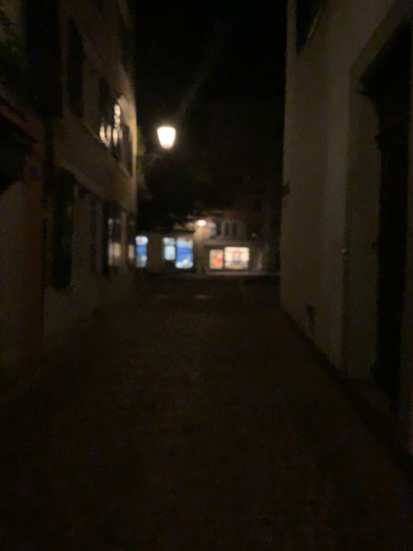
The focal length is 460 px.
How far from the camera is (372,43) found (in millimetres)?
3914

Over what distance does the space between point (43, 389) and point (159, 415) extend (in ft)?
4.18

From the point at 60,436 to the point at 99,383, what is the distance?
1.23 meters

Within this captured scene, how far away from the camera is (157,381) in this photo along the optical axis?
4.84 meters

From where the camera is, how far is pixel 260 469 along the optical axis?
10.1 ft

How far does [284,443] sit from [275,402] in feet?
2.68

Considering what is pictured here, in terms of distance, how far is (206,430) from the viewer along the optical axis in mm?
3670

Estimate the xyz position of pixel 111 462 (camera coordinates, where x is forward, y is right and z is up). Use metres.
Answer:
(3.15, -0.64, -1.31)

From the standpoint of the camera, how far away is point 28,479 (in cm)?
290

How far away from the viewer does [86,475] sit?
2975mm

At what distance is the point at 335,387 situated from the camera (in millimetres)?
4656

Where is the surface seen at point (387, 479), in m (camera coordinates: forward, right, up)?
(2.93, 1.14, -1.33)

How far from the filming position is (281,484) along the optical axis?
289 centimetres

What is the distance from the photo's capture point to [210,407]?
4160 mm

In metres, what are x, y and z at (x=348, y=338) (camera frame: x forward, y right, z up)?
(4.52, 1.39, -0.67)
